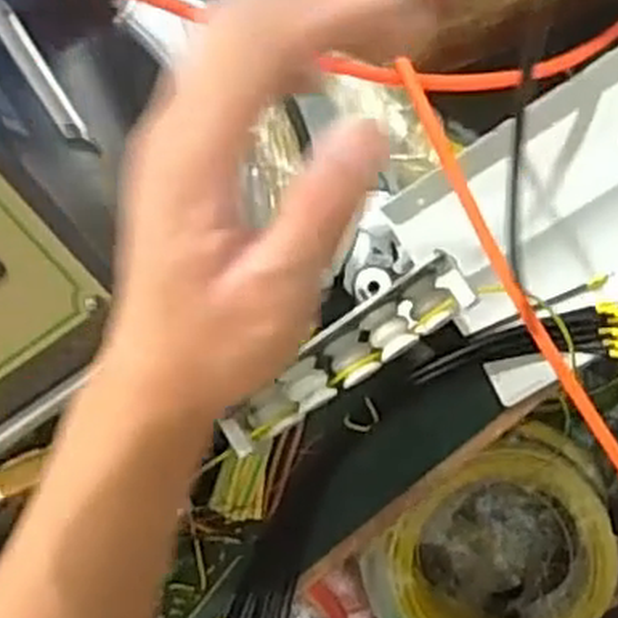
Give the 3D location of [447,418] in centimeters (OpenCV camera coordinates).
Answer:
(12.0, 9.5, 80.6)

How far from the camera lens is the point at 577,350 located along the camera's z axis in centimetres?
69.0

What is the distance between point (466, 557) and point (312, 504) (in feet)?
2.228

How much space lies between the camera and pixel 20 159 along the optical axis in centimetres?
48.7

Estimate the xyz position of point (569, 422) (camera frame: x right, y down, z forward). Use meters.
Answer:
(0.397, 0.173, 1.395)

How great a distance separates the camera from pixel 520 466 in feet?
4.214

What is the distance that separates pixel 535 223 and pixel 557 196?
25 mm

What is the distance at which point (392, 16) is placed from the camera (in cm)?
31.0

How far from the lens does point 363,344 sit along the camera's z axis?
0.624 metres

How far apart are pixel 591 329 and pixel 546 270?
57 millimetres

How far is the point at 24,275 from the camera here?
494 mm

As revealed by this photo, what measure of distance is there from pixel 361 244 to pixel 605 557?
29.00 inches

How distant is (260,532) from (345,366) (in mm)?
209

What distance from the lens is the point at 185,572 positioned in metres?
0.790

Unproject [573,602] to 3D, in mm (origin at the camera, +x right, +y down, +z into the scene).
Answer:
(372, 413, 1258)

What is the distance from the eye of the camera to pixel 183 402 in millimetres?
323

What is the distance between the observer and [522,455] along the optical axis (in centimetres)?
128.9
